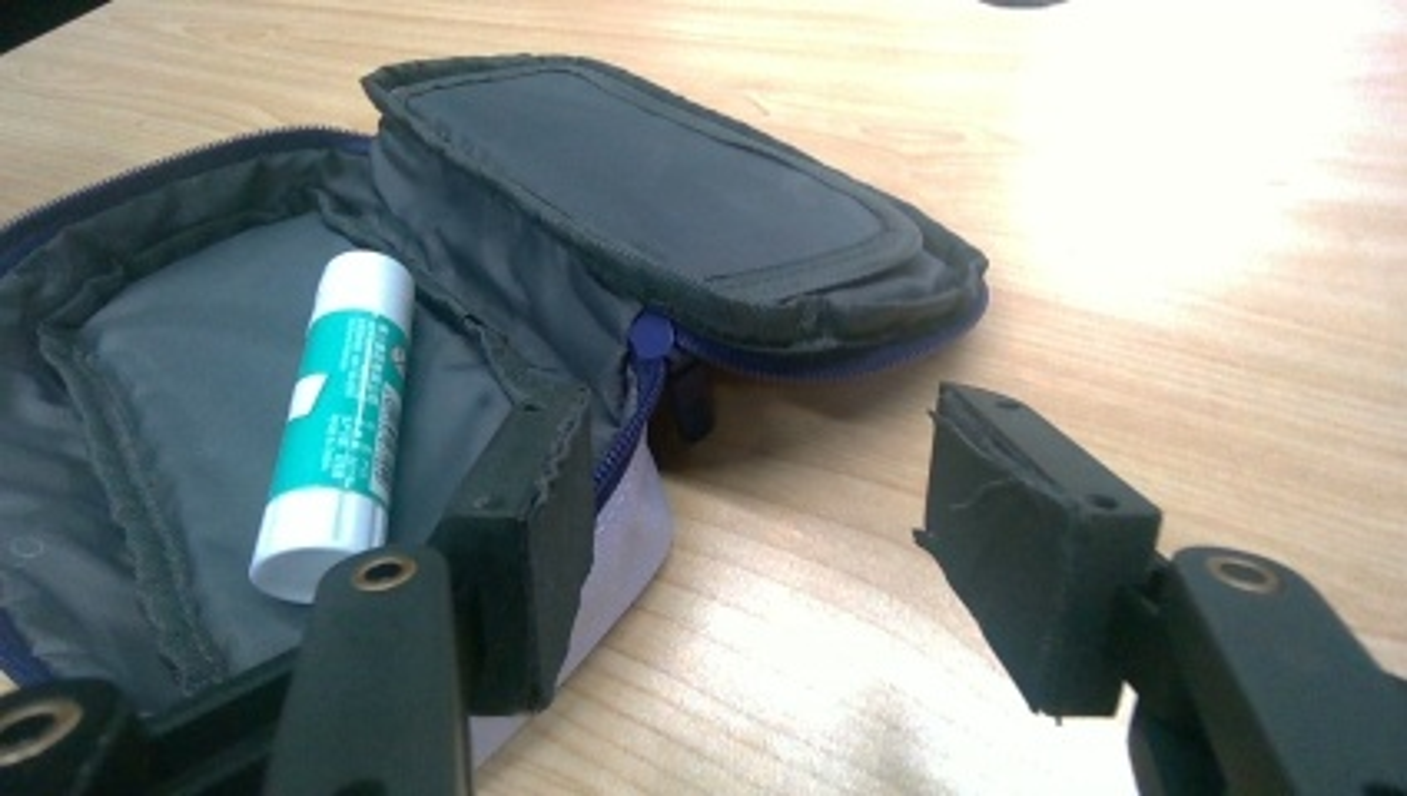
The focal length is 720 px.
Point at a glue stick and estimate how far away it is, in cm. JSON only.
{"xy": [333, 469], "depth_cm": 15.7}
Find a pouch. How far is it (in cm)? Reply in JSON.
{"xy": [628, 240], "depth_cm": 17.0}
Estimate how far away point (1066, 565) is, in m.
0.071
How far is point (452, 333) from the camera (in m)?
0.213
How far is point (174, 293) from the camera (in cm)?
23.5
